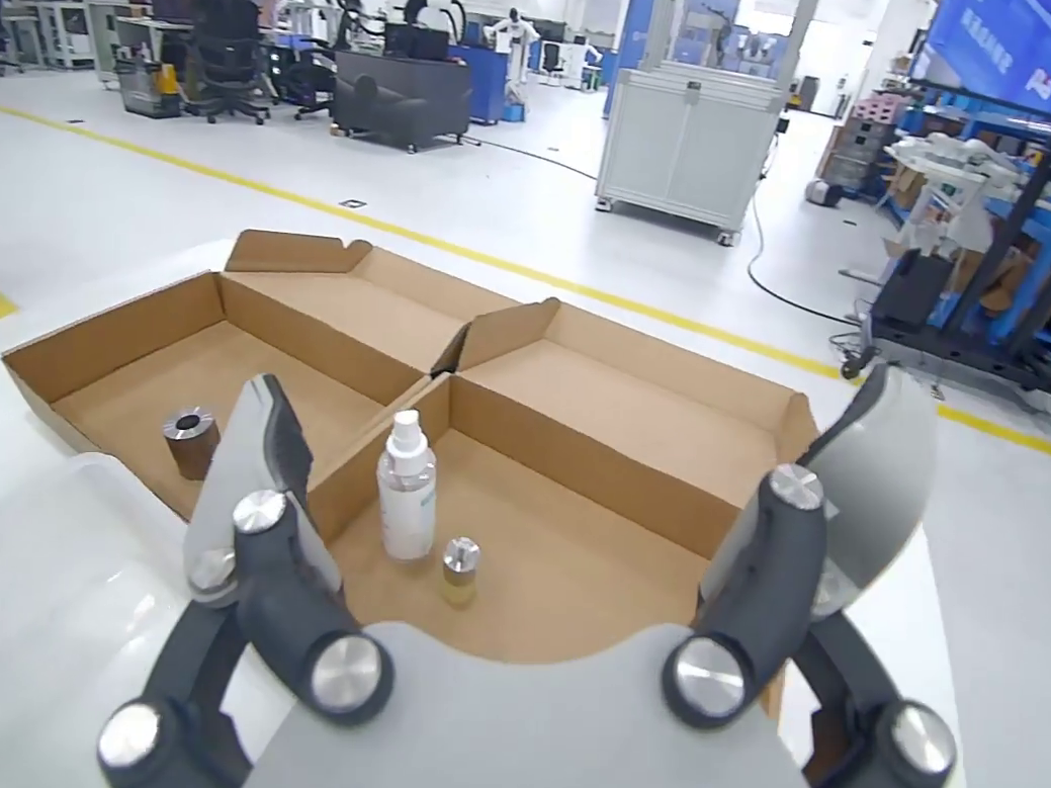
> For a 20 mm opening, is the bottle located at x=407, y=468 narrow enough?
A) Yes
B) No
B
